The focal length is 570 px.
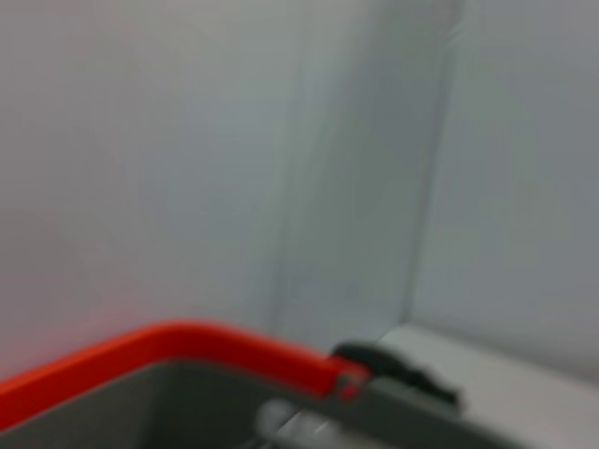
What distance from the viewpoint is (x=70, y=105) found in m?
0.295

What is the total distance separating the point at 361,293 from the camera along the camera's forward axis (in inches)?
28.53

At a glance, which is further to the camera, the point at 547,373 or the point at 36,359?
the point at 547,373

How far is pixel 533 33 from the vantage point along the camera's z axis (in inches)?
30.05

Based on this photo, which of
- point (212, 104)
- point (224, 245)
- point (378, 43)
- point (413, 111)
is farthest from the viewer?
point (413, 111)

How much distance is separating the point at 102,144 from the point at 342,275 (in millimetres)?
390

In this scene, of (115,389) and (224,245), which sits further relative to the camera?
(224,245)

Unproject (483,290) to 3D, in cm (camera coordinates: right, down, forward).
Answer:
(28.3, 9.3, 85.4)

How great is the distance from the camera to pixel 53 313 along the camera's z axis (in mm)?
313

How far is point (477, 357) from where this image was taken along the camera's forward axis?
796 millimetres

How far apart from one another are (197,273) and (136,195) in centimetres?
9.3

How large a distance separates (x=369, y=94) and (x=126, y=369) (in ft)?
1.302

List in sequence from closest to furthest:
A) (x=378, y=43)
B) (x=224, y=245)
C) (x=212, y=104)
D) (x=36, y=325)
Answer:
(x=36, y=325), (x=212, y=104), (x=224, y=245), (x=378, y=43)

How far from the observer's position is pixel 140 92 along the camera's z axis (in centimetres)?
33.4

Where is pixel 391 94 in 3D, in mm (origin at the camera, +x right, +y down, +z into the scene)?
(114, -155, 665)

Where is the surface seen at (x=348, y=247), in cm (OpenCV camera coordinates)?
(6.4, 2.2, 65.6)

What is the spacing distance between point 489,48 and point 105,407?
689 millimetres

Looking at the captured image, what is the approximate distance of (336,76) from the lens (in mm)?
539

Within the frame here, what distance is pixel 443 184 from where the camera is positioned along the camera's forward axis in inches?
33.53

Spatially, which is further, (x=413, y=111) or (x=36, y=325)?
(x=413, y=111)

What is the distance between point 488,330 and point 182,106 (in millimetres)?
657

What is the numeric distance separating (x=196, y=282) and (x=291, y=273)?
0.148 meters

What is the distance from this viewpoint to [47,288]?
0.306 metres
